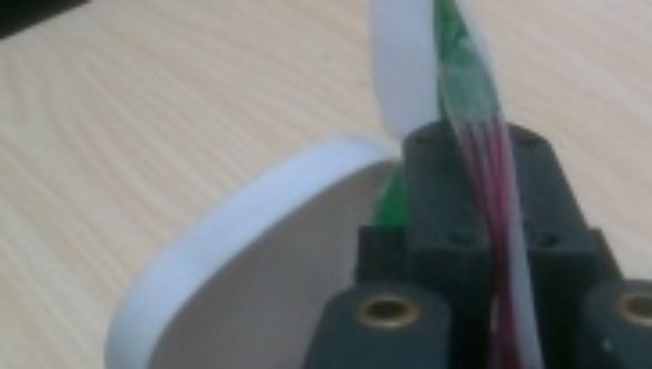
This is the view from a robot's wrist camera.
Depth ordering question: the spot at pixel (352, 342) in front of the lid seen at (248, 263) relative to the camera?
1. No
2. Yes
2
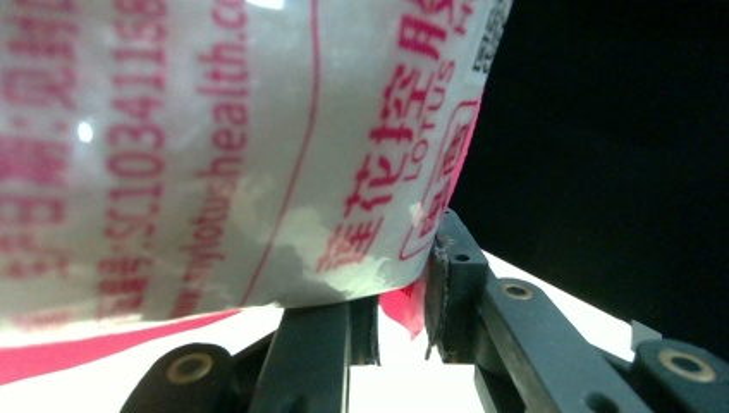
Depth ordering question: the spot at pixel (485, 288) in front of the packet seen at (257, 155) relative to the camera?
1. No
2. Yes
1
